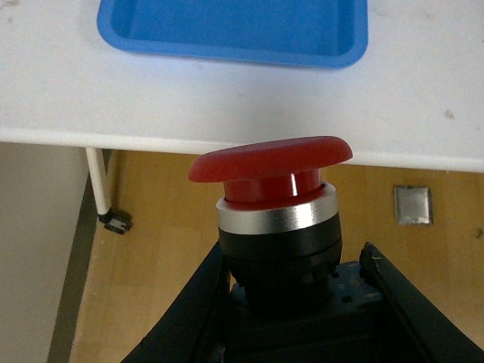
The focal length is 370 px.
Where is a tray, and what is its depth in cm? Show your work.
Pixel: (262, 1)
Edge pixels: (100, 3), (366, 3)
Span in the image = 366 - 100 = 266 px
Actual span ≈ 27.0 cm
Distance = focal length · actual span / span in the image = 370 · 27.0 / 266 = 37.6 cm
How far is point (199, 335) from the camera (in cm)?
6.5
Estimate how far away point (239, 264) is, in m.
0.079
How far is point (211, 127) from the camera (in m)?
0.358
